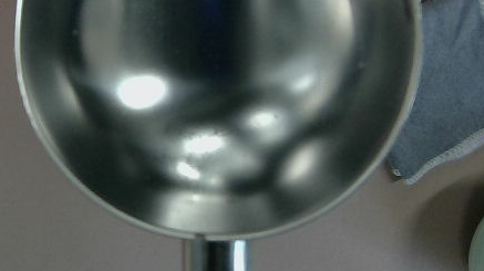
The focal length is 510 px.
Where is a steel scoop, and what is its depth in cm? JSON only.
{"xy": [217, 8], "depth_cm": 14.9}
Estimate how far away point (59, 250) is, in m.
0.37
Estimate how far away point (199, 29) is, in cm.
14.9
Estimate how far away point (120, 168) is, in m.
0.14
